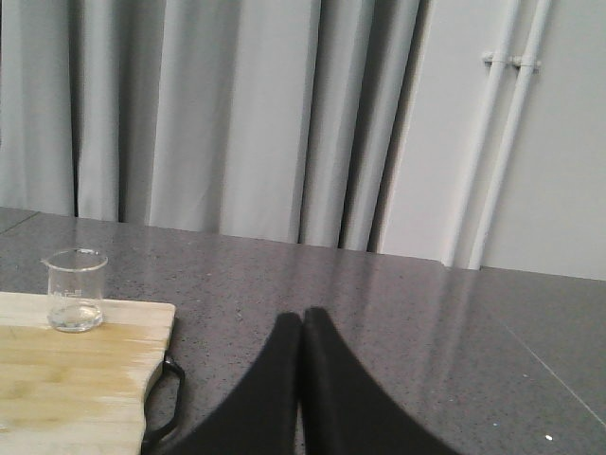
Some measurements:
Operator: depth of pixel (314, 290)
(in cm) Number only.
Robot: 61.7
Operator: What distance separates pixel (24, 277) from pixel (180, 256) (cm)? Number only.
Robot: 19.2
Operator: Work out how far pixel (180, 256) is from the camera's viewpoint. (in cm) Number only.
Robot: 66.1
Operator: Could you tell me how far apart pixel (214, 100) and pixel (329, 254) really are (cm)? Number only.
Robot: 30.9
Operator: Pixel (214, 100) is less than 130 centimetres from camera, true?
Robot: yep
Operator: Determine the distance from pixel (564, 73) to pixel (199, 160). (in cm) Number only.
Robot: 60.1
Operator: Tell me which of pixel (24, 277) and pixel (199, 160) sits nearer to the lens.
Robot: pixel (24, 277)
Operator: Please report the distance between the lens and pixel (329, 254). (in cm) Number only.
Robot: 76.5
